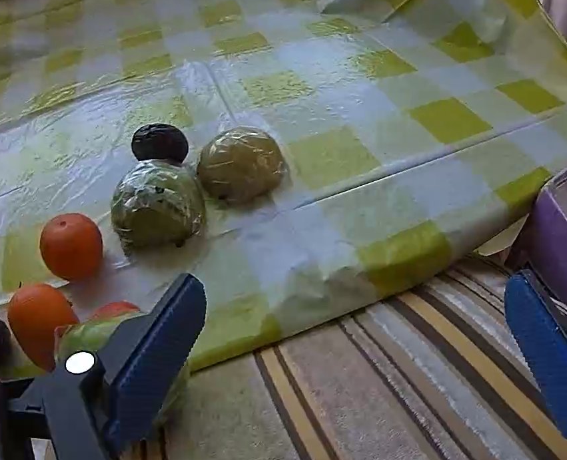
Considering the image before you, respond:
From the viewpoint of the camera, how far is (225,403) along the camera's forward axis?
0.173 meters

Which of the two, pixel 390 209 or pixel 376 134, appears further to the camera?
pixel 376 134

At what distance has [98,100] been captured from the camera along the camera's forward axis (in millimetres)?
366

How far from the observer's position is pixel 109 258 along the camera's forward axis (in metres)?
0.240

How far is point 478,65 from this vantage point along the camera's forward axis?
0.378 meters

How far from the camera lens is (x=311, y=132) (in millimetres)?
310

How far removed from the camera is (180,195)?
0.775 ft

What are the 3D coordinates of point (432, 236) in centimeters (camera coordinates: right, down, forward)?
(8.9, 0.5, 23.5)

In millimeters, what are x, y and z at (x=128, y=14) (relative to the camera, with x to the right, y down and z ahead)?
(-231, -288, 492)

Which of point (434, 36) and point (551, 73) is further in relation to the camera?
point (434, 36)

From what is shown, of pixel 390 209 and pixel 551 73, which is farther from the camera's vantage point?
pixel 551 73

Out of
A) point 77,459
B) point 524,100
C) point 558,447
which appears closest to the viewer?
point 77,459

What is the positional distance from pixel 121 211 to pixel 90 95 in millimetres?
223

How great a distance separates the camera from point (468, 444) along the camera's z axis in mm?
136

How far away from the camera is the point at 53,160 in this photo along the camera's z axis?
1.010 ft

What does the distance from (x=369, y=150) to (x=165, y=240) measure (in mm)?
157

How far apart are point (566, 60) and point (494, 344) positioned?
1.145 feet

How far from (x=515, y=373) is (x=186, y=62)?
406mm

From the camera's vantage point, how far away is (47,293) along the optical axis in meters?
0.182

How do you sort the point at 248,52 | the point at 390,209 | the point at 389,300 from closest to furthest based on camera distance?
the point at 389,300 < the point at 390,209 < the point at 248,52

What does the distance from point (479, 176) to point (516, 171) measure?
3.3cm

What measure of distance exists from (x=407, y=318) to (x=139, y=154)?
0.653 feet

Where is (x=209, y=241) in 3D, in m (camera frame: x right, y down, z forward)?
(-0.045, 0.008, 0.245)
